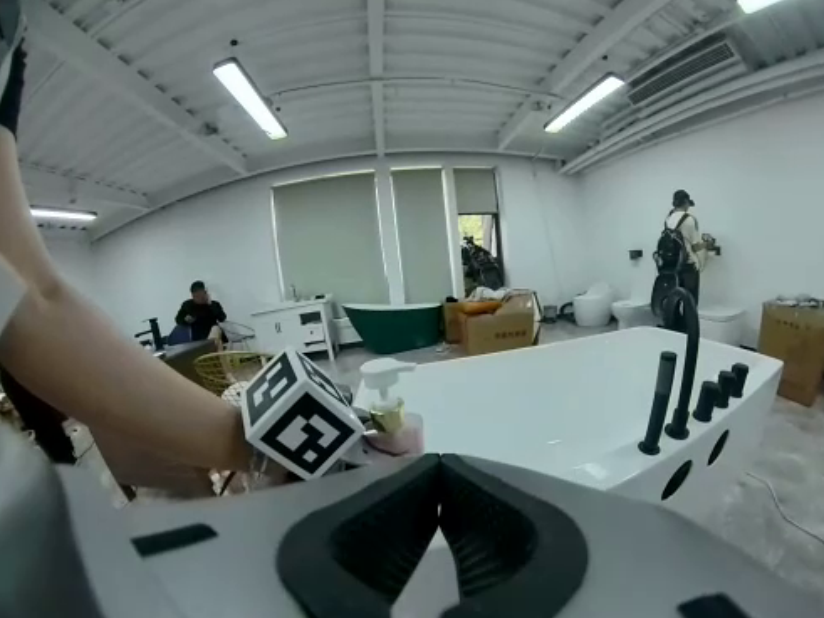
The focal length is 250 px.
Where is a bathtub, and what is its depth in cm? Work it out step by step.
Location: (390, 329)
Endpoints: (355, 329), (440, 327)
Size in the image = sqrt((440 - 355)^2 + (329 - 327)^2) = 85 px
Physical size ≈ 109.0 cm
Distance from the camera = focal length * physical size / size in the image = 250 * 109.0 / 85 = 320.6 cm
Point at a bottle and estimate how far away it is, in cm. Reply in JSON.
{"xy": [398, 430], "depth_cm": 25.6}
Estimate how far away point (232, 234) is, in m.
2.968
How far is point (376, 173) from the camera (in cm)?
321.8
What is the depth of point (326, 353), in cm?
331.4
